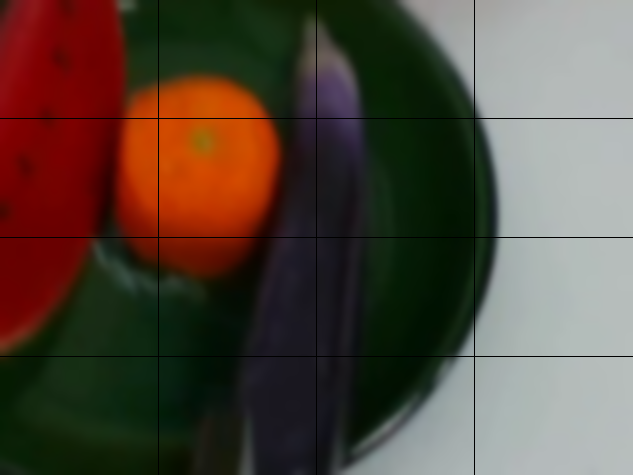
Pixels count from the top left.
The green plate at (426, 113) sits 43 centimeters from the camera.
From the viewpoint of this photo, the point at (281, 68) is 45 centimeters away.
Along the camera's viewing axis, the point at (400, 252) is 43 centimeters out.
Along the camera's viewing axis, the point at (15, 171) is 38 centimeters out.
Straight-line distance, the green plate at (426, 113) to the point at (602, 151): 8 centimeters.
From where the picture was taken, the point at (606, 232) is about 45 centimeters away.
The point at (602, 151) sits 46 centimeters from the camera.
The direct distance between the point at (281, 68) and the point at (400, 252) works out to 8 centimeters.
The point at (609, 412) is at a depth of 43 centimeters.
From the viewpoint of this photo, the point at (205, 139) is 39 centimeters away.
